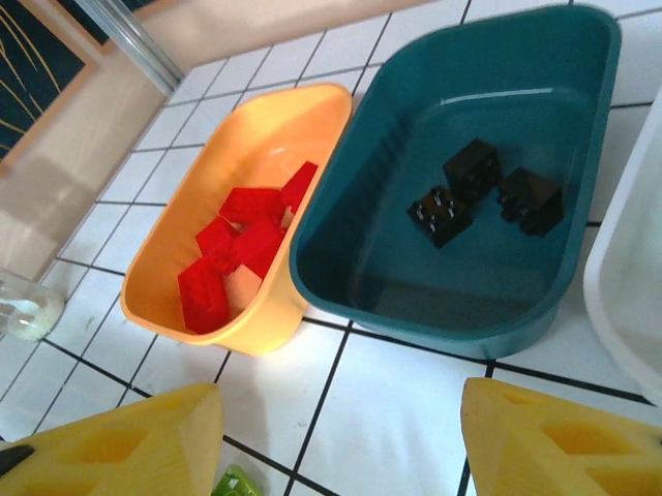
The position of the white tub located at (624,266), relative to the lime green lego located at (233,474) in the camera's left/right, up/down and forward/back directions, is 21.8 centimeters right, 13.7 centimeters up and 4.9 centimeters back.
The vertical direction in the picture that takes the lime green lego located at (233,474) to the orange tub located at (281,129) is up.
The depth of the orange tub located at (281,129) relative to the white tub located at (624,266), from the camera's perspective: farther.
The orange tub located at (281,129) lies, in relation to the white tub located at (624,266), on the left side of it in the image.
